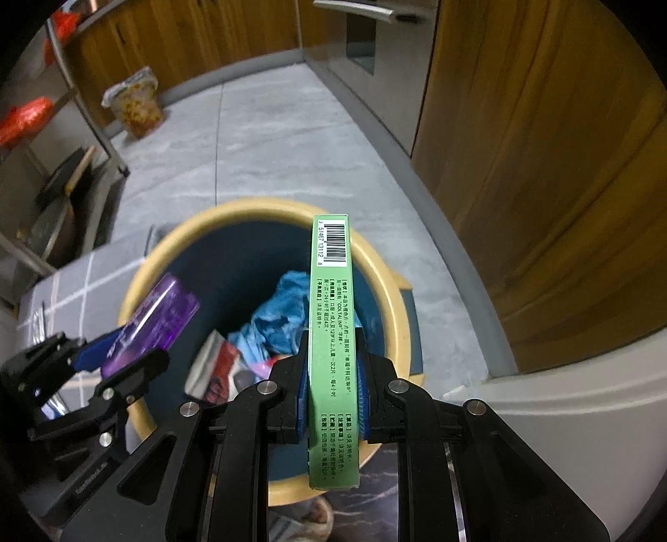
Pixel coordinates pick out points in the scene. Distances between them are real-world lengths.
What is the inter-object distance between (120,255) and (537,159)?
1.681ft

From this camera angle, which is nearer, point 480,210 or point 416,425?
point 416,425

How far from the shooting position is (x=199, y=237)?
227 mm

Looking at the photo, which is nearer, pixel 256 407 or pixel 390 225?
pixel 256 407

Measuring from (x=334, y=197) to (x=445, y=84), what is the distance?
35.7cm

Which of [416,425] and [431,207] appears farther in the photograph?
[431,207]

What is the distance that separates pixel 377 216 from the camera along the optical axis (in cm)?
54.6

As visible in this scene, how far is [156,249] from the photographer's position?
21.0cm

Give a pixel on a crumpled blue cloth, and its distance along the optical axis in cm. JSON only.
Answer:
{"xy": [283, 316], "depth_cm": 30.9}

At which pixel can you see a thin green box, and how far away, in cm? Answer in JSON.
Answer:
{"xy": [331, 355], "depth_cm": 9.5}

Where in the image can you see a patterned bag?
(133, 104)

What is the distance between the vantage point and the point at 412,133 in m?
0.421

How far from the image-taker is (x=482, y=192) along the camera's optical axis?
0.986ft

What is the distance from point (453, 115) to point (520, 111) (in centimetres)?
12.8

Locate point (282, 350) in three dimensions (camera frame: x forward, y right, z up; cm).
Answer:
(32.2, -6.9, -9.7)

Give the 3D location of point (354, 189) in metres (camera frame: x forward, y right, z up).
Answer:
(0.582, 0.048, 0.205)

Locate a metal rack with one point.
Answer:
(91, 124)

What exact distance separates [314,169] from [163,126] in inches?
34.02

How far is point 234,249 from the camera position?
0.846 ft

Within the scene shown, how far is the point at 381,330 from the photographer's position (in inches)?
7.64

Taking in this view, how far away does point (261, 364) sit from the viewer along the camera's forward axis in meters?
0.316
